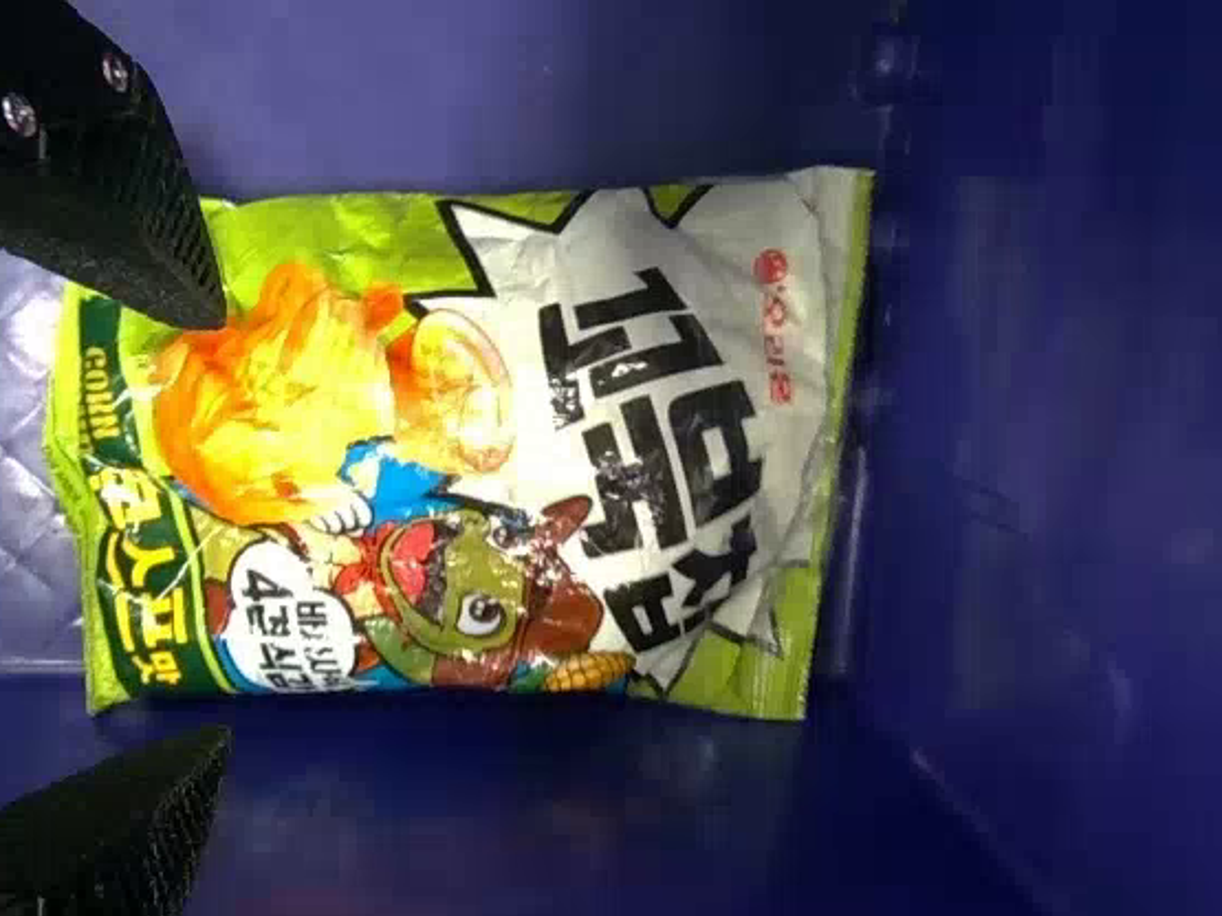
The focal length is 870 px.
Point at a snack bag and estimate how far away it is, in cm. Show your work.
Location: (487, 441)
Endpoints: (47, 436), (835, 443)
Size in pixels = √((835 − 47)² + (443 − 436)²) = 788 px
Real size ≈ 22.8 cm
Distance = focal length × real size ÷ size in pixels = 870 × 22.8 ÷ 788 = 25.2 cm
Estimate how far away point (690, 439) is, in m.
0.24
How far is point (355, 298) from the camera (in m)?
0.23
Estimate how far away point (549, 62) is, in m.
0.26
